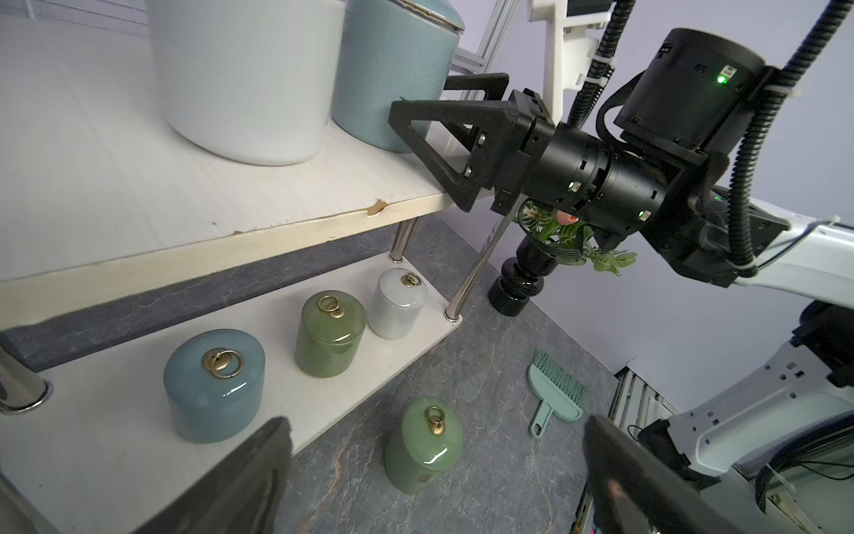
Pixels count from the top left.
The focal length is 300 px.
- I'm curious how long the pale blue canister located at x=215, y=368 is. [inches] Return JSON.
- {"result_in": 3.9}
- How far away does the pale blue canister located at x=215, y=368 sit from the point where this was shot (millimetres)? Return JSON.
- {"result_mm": 258}
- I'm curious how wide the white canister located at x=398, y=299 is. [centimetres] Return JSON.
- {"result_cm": 6.9}
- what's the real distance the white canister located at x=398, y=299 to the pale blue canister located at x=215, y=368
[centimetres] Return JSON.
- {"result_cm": 21.1}
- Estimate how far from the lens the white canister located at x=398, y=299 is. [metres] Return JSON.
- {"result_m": 0.409}
